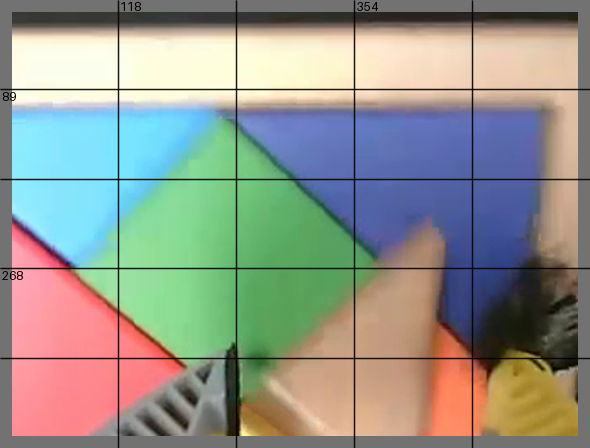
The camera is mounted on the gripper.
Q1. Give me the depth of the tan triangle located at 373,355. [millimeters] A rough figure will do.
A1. 132 mm

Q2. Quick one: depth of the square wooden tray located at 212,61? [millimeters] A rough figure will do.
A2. 117 mm

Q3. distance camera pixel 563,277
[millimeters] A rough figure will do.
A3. 130 mm

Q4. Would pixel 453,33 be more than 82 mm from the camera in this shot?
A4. Yes

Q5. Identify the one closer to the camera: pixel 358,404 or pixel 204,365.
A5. Pixel 204,365

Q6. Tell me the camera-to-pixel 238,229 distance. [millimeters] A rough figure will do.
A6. 122 mm

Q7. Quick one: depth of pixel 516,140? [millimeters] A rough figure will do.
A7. 123 mm

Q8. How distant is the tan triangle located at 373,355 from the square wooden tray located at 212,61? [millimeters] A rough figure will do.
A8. 56 mm

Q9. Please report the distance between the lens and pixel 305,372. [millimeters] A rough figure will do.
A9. 132 mm

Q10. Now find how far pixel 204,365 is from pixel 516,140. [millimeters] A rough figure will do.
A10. 60 mm

